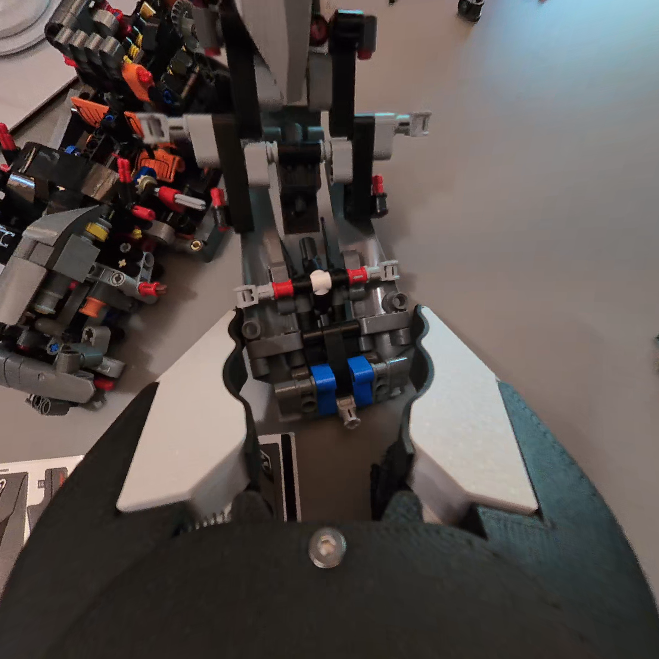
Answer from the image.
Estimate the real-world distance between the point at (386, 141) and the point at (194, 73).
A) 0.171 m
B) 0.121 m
B)
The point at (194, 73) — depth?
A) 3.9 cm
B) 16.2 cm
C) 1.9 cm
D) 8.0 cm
B)
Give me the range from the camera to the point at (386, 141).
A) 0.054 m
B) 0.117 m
B)
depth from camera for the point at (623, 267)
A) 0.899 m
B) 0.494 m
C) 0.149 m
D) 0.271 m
C)
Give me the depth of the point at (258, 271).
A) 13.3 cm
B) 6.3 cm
A)
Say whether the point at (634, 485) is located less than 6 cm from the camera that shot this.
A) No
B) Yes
A)
